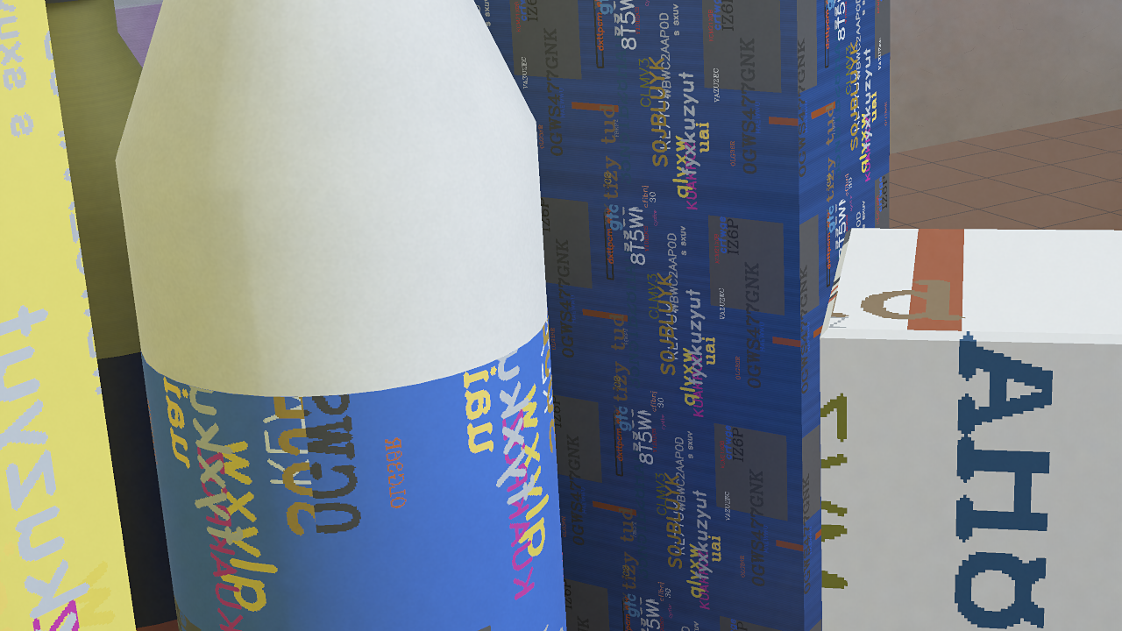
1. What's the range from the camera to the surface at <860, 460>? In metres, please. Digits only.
0.190
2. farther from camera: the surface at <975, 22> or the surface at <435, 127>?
surface at <975, 22>
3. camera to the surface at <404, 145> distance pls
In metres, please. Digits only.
0.292
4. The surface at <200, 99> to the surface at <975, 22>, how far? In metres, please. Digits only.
2.691
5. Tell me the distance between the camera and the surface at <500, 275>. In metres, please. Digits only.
0.309
